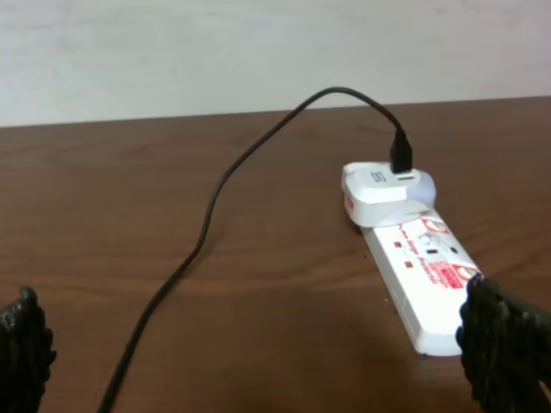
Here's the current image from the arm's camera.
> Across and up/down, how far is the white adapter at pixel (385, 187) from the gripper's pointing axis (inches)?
right: 4.3 inches and down: 2.8 inches
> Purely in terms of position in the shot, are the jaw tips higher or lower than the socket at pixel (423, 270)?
lower
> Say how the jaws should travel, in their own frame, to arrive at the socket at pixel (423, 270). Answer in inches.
right: 5.0 inches, down: 4.4 inches and forward: 6.8 inches
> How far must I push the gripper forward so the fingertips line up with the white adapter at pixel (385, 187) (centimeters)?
around 22.6 centimeters
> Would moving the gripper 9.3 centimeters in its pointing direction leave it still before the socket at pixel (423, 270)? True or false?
true
